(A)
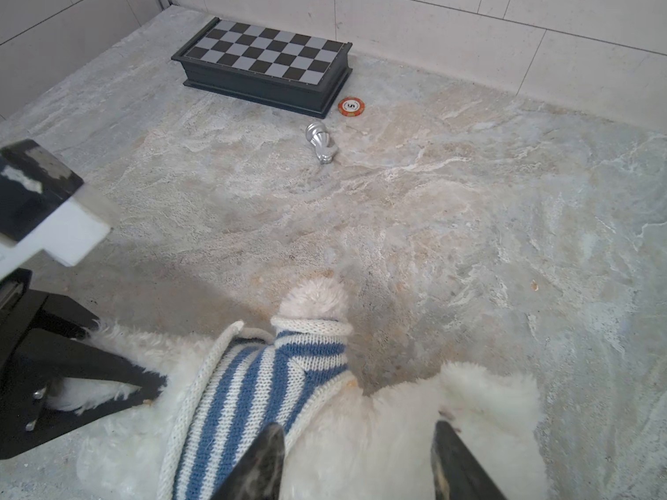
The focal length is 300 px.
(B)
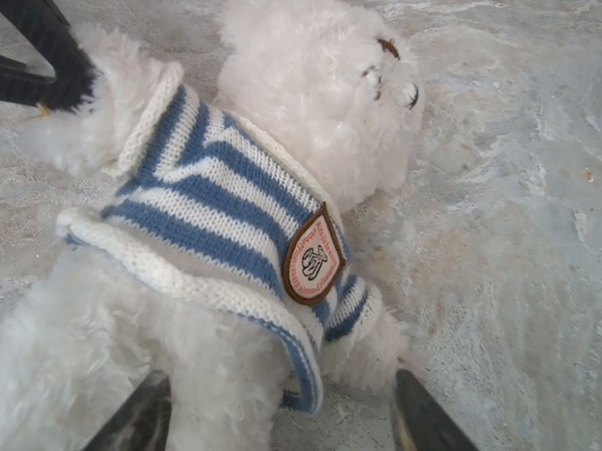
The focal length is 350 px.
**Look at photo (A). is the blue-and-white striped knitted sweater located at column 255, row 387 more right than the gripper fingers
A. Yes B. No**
B

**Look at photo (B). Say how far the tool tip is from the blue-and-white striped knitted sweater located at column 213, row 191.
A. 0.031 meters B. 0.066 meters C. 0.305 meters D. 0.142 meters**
B

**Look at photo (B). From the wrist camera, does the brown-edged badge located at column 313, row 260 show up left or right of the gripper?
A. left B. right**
B

